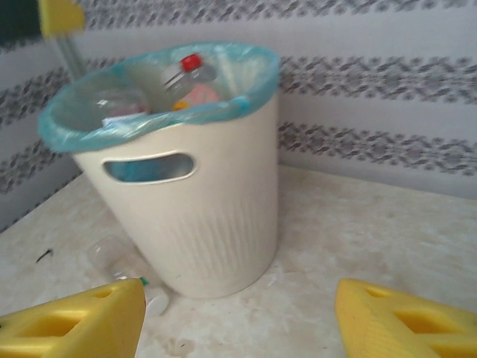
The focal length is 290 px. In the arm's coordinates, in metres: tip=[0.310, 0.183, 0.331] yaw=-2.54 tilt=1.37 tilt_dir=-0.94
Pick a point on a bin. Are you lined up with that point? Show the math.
Bin: at (203, 224)
Going straight down, the gripper lands: below the picture
Error right in the picture ~ -0.062 m
Error up in the picture ~ 0.180 m
Picture right, in the arm's axes = (cos(yaw), sin(yaw)) = (cos(-2.54), sin(-2.54)) = (-0.824, -0.566)
Picture up, in the arm's axes = (-sin(yaw), cos(yaw)) = (0.566, -0.824)
Move = error right * picture right + error up * picture up = -0.062 * (-0.824, -0.566) + 0.180 * (0.566, -0.824) = (0.153, -0.113) m
Target = tip + move = (0.310, 0.183) + (0.153, -0.113) = (0.463, 0.070) m
Distance to move = sqrt(0.153**2 + (-0.113)**2) = 0.190 m
Lined up (within 0.02 m)? 0.190 >= 0.02, so no
